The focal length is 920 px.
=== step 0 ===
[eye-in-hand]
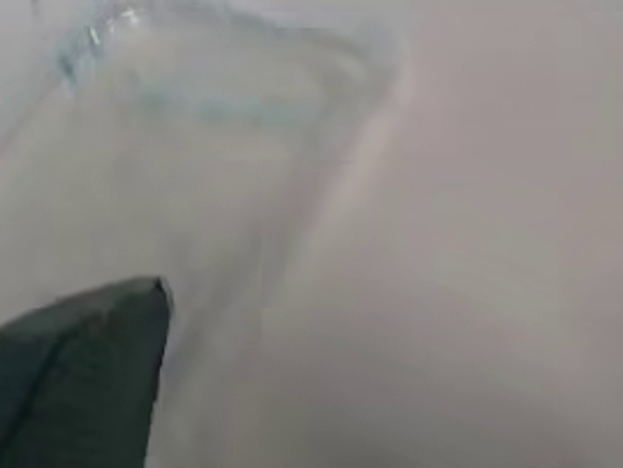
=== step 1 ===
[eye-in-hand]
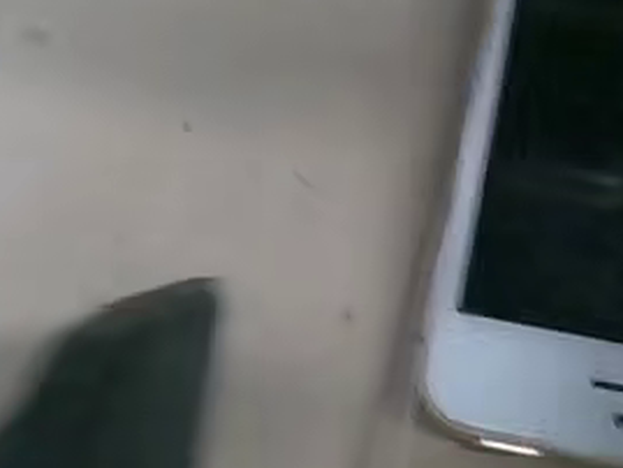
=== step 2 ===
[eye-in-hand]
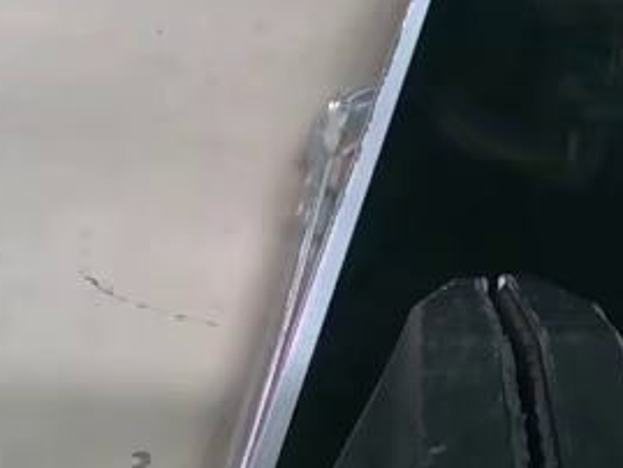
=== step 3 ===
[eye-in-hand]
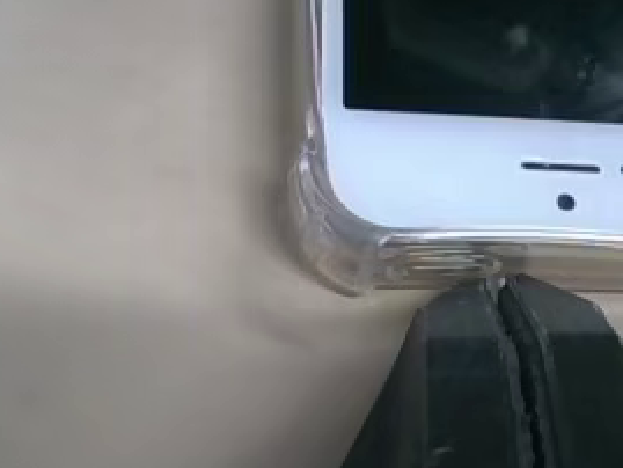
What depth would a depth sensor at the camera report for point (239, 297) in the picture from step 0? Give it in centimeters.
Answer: 13.3 cm
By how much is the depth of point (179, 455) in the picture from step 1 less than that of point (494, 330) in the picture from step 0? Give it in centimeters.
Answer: 3.8 cm
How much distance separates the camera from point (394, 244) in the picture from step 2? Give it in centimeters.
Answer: 10.8 cm
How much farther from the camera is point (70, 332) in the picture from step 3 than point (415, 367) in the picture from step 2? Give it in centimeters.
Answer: 2.2 cm
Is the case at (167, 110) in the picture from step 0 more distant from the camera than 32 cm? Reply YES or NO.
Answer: NO
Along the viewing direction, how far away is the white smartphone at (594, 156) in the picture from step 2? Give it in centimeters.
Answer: 11.1 cm
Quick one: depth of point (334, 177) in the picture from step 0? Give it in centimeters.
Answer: 14.7 cm
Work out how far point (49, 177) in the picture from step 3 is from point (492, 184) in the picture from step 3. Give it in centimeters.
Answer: 5.0 cm
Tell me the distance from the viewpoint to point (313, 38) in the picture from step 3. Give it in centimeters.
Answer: 10.9 cm
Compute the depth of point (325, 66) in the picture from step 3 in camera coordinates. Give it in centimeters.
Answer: 10.7 cm
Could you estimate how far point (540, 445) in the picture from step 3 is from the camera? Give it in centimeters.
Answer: 6.4 cm
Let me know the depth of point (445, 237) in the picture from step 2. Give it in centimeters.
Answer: 10.8 cm
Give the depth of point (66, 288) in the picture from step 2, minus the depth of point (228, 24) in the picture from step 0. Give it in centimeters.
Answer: -5.5 cm
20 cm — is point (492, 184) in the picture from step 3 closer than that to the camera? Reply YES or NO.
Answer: YES
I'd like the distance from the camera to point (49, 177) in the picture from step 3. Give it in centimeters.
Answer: 10.7 cm
